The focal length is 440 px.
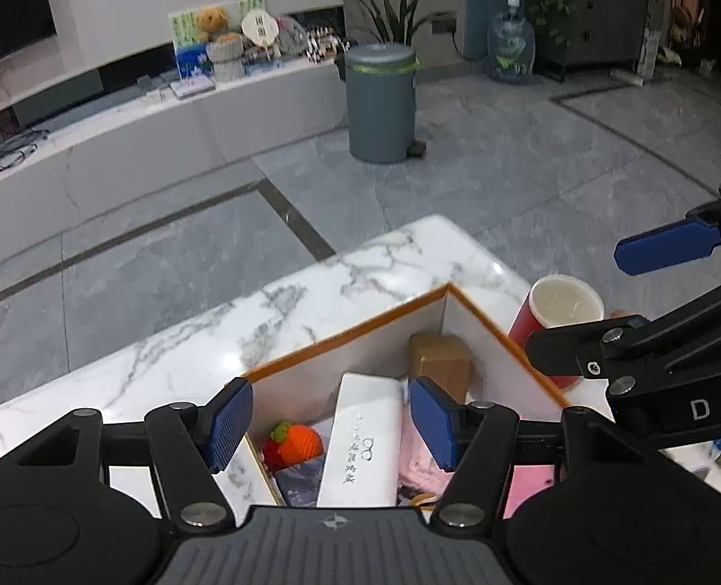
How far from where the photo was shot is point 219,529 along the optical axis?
58mm

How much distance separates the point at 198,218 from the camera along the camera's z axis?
1326mm

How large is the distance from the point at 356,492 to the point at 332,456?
34 millimetres

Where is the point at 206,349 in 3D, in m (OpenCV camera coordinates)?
(-0.173, 0.065, 0.474)

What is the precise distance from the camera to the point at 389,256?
0.577 meters

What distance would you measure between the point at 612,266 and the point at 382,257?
87.4 cm

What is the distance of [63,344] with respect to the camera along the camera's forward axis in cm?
97.2

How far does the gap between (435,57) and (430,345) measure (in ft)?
6.952

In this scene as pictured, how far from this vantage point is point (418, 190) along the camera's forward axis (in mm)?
1388

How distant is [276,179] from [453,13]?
54.23 inches

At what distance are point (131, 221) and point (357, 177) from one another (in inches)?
30.97

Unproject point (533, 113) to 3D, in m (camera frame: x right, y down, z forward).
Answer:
(0.822, -0.831, 1.833)

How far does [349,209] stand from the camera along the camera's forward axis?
1.319 meters

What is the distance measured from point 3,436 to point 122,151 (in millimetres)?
1195

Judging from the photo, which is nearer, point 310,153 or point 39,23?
point 39,23

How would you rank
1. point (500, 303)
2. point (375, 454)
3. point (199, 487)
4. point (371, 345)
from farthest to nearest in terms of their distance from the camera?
1. point (500, 303)
2. point (371, 345)
3. point (375, 454)
4. point (199, 487)

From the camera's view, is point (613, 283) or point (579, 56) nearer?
point (613, 283)

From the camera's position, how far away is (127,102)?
54.65 inches

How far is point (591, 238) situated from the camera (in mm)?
1198

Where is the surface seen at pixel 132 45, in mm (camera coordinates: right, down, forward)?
(-828, -913, 1274)

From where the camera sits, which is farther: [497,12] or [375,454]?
[497,12]

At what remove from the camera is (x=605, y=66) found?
8.038 ft

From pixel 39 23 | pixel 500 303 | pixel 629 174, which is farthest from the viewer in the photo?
pixel 629 174
